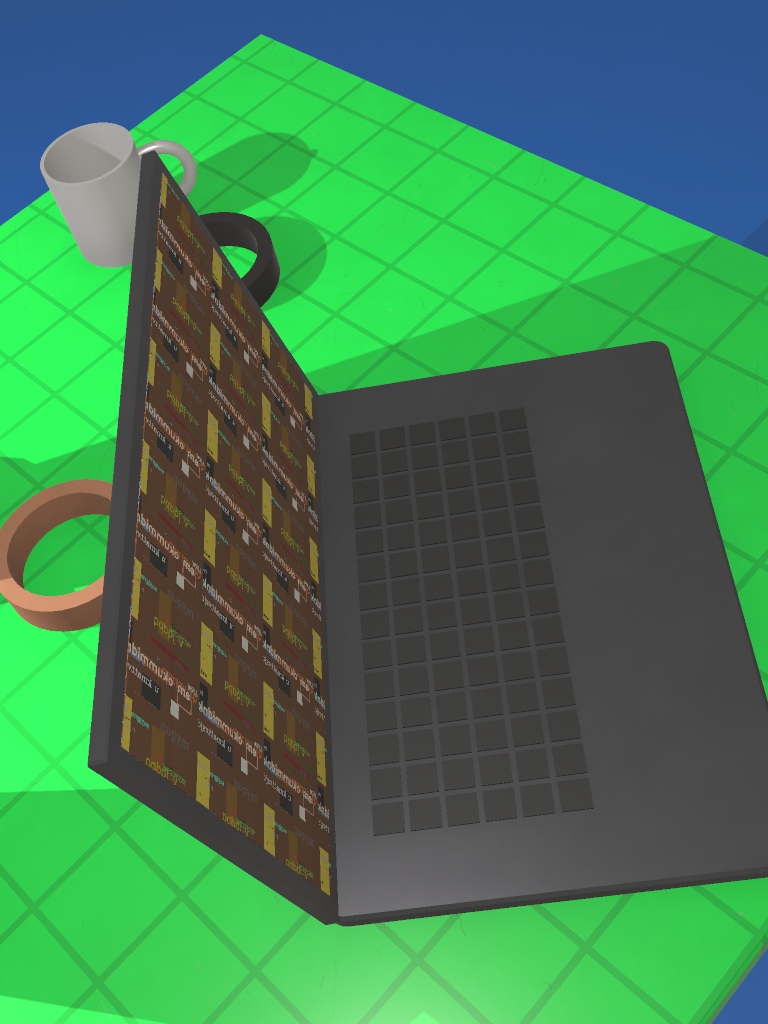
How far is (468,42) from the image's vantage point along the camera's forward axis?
213.8 centimetres

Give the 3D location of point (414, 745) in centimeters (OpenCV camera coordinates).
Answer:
(1.6, 12.3, 62.8)

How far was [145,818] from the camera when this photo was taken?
25.34 inches

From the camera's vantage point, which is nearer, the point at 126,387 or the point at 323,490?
the point at 126,387

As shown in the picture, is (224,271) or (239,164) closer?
(224,271)

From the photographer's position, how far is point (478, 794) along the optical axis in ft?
1.992

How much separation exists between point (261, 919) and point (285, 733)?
101 mm

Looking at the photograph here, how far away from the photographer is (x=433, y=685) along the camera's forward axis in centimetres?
64.7

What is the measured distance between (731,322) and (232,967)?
19.49 inches

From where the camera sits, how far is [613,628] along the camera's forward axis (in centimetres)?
64.9

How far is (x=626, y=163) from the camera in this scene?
74.10 inches

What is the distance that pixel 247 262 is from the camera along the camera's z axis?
2.913 feet

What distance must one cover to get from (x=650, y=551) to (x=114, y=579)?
0.328 meters

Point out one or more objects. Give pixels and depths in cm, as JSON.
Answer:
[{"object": "mug", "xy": [108, 195], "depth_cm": 85.8}]

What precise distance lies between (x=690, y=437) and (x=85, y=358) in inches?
16.82

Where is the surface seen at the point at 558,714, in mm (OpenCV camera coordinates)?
(91, 106, 624)

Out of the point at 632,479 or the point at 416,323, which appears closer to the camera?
the point at 632,479

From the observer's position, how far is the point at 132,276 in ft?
1.871
